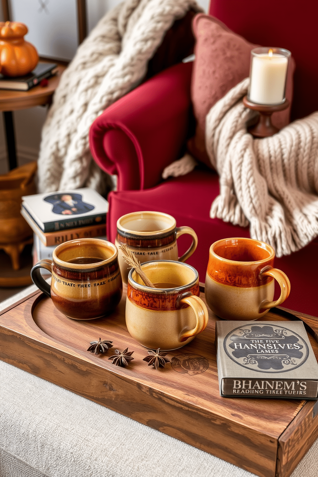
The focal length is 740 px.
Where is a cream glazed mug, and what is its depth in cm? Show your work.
Pixel: (165, 305)
Edges: (163, 348), (167, 260)
Apparent size = √((167 - 163)² + (348 - 260)²) = 88 px
Real size ≈ 13.0 cm
Depth = focal length · real size / apparent size = 740 · 13.0 / 88 = 109.3 cm
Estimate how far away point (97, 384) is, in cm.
110.3
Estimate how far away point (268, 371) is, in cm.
104.8
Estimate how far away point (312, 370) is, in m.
1.049
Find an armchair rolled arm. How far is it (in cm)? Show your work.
Pixel: (144, 129)
Edges: (113, 173), (190, 63)
Apparent size = √((190 - 113)² + (173 - 63)²) = 134 px
Real size ≈ 29.9 cm
Depth = focal length · real size / apparent size = 740 · 29.9 / 134 = 165.1 cm
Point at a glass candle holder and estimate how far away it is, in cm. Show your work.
Pixel: (268, 75)
Edges: (264, 104), (272, 47)
Apparent size = √((272 - 264)² + (104 - 47)²) = 58 px
Real size ≈ 12.0 cm
Depth = focal length · real size / apparent size = 740 · 12.0 / 58 = 153.1 cm
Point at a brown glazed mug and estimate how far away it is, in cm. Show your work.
Pixel: (82, 278)
Edges: (33, 268), (121, 286)
Apparent size = √((121 - 33)² + (286 - 268)²) = 90 px
Real size ≈ 14.0 cm
Depth = focal length · real size / apparent size = 740 · 14.0 / 90 = 115.1 cm
